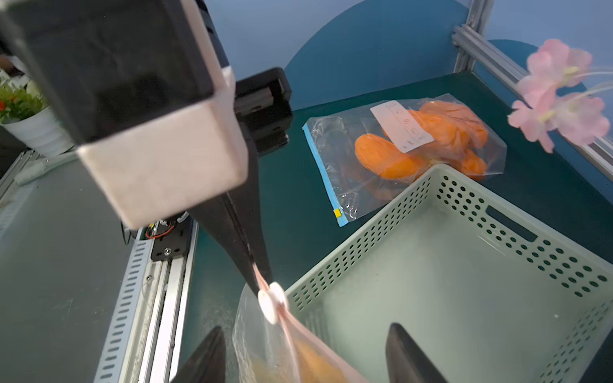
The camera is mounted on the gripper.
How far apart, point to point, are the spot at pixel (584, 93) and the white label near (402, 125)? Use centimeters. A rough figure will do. Roughly 34 centimeters.
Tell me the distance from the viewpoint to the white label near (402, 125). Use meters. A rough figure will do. That's 0.51 meters.
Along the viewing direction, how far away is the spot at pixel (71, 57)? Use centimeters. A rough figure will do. The spot at pixel (71, 57) sits about 5 centimeters away.
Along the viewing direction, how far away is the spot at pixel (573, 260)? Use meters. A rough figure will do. It's 0.36 meters away.
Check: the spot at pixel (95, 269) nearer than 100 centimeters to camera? yes
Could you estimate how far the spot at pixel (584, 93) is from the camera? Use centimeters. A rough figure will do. 18 centimeters.
